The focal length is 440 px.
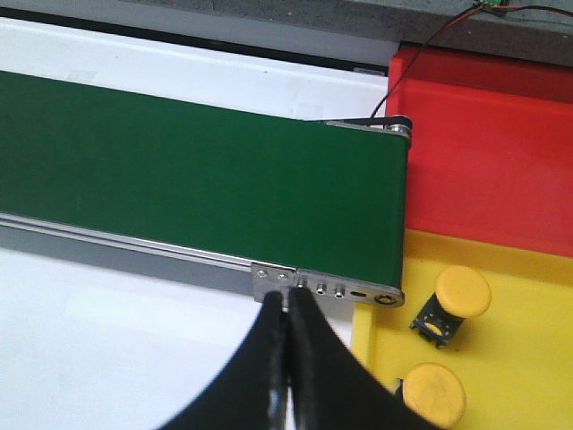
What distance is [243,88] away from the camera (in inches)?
20.79

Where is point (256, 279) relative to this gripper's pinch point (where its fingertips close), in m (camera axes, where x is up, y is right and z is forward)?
(-0.027, -0.024, 0.227)

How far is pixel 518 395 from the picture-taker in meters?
0.34

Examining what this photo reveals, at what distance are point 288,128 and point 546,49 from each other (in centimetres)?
29.8

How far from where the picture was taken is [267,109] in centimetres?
51.0

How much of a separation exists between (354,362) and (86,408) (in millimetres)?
326

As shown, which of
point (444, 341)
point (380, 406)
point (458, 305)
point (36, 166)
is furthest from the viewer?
point (36, 166)

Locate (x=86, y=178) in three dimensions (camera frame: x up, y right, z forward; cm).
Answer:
(2.1, -16.2, 36.4)

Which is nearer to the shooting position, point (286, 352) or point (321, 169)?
point (286, 352)

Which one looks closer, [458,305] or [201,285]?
[458,305]

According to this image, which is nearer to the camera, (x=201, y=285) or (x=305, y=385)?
(x=305, y=385)

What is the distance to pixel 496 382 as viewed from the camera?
1.143 feet

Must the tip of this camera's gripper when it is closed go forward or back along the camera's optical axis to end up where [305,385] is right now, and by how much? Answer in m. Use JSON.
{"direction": "back", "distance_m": 0.042}

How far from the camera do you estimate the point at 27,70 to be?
53.5 cm

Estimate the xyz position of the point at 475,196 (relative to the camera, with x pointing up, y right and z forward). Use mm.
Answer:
(8, 194, 449)

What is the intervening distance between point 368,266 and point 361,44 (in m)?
0.31

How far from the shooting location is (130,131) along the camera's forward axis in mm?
394

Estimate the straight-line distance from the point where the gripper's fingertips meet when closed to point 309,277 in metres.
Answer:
0.21

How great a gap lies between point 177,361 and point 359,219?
18.4cm

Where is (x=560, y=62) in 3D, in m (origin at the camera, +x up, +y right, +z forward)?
(0.153, 0.299, 0.479)

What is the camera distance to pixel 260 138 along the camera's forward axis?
0.39 m

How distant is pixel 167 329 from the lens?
14.48 inches

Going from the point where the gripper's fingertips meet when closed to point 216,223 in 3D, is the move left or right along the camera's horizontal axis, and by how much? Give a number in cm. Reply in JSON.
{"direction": "left", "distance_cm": 5.5}

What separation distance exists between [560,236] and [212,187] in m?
0.33

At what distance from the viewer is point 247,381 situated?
0.07 m

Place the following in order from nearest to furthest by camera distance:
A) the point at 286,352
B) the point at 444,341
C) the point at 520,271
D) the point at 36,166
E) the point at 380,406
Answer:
the point at 380,406, the point at 286,352, the point at 444,341, the point at 36,166, the point at 520,271

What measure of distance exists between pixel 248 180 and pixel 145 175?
85 mm
